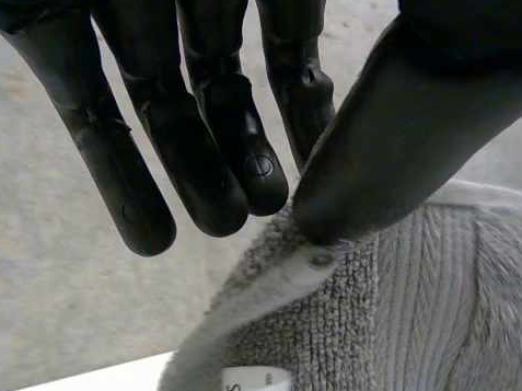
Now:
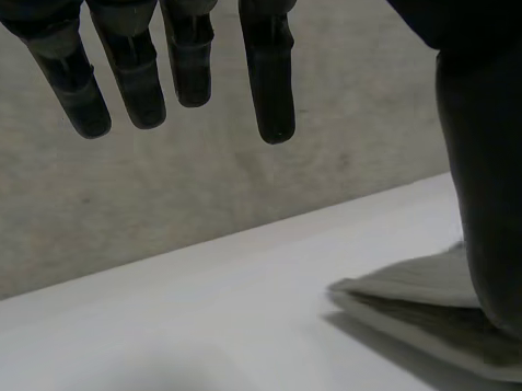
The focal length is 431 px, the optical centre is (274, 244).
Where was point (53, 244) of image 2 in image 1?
[32, 347]
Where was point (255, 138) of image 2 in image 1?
[229, 257]
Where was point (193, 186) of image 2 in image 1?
[170, 298]
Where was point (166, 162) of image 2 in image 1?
[149, 275]
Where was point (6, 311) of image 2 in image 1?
out of view
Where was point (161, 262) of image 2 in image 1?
[134, 369]
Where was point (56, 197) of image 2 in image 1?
[43, 302]
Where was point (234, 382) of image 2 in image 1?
out of view
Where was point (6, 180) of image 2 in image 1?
out of view
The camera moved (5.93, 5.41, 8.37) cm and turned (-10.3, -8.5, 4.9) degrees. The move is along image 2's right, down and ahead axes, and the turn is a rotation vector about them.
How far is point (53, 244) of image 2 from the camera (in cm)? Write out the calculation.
In image 1: (32, 347)
Lens distortion: small
Without the rotation = (32, 347) rotated by (10.3, 8.5, -4.9) degrees = (121, 279)
Disparity in x = 121 - 53 = 68 px
Pixels from centre = 121 - 274 = -153 px
Depth = (focal length * move right - pixels from centre * move ahead) / disparity = (431 * 5.93 - (-153) * 8.37) / 68 = (2555.83 - (-1280.61)) / 68 = 3836.44 / 68 = 56.4 cm
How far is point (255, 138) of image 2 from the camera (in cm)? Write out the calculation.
In image 1: (229, 257)
Lens distortion: small
Without the rotation = (229, 257) rotated by (10.3, 8.5, -4.9) degrees = (291, 180)
Disparity in y = 180 - 138 = 42 px
Pixels from centre = 180 - 244 = -64 px
Depth = (focal length * move down - pixels from centre * move ahead) / disparity = (431 * 5.41 - (-64) * 8.37) / 42 = (2331.71 - (-535.68)) / 42 = 2867.39 / 42 = 68.3 cm
